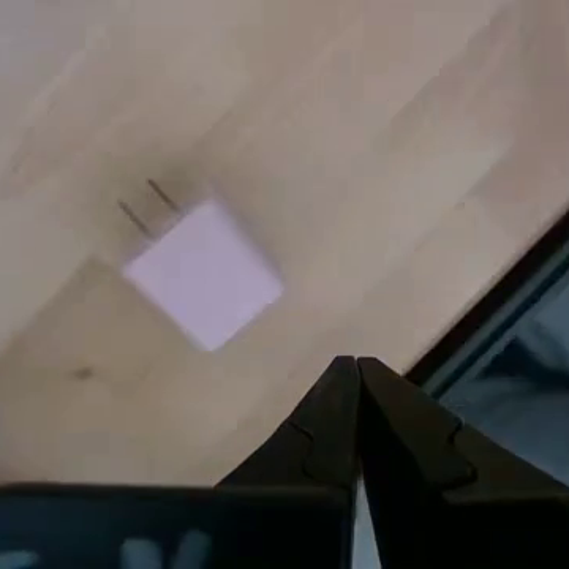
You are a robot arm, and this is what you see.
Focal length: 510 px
Width across the pink block, please. Measure in cm. Answer in JSON.
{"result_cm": 3.7}
The pink block — depth? Measure in cm. Answer in JSON.
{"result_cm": 17.0}
